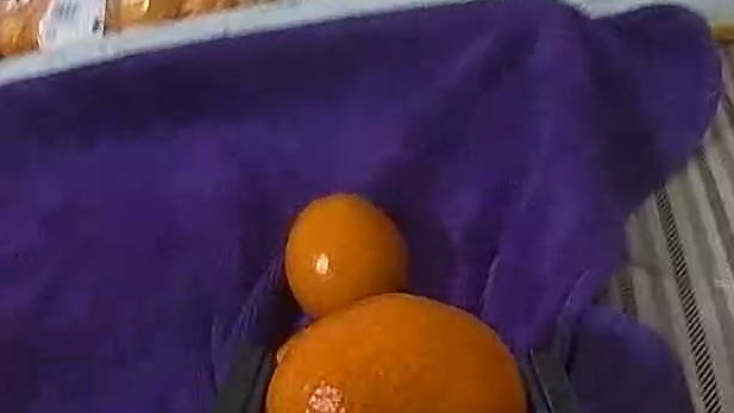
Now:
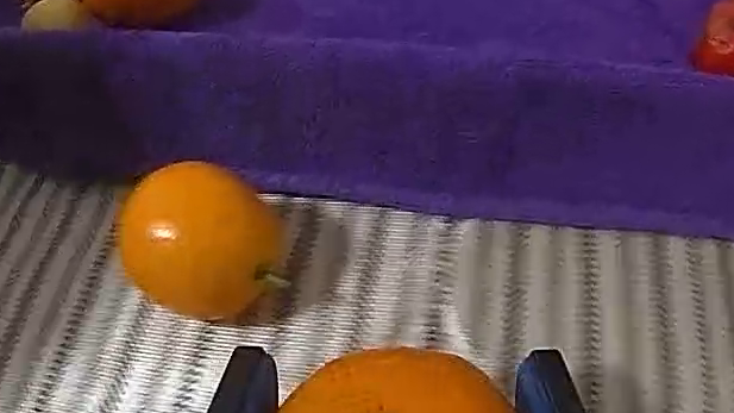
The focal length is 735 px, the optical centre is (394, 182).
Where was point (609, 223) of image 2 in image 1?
out of view
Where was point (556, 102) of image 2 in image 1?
out of view
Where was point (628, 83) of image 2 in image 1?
out of view
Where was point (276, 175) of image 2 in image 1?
out of view
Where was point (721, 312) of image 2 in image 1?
out of view
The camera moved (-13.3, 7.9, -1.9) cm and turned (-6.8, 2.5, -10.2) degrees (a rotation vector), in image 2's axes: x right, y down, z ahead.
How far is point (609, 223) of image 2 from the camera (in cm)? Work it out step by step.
In image 1: out of view, so can't triangulate
Depth ~ 15.7 cm
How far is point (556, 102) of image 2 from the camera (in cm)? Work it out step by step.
In image 1: out of view, so can't triangulate
Depth ~ 14.1 cm
